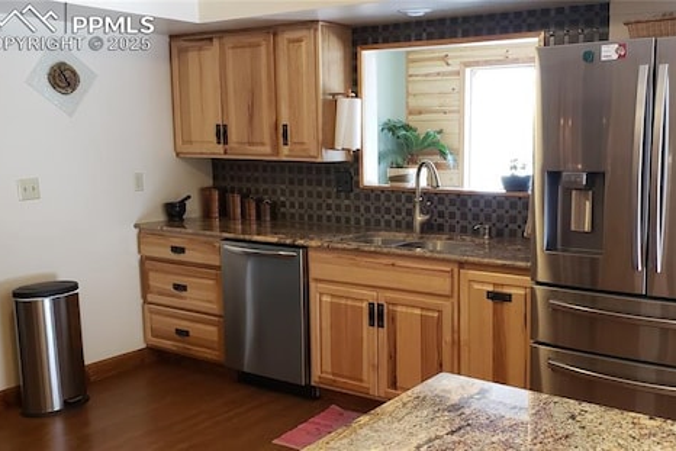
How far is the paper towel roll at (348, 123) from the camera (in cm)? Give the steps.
Edge pixels: (349, 96), (348, 150)
Physical size ~ 28.6 cm
Size in pixels = sqrt((349 - 348)**2 + (150 - 96)**2) = 54 px
Focal length ~ 680 px
Distance = focal length * physical size / size in pixels = 680 * 28.6 / 54 = 360.1 cm
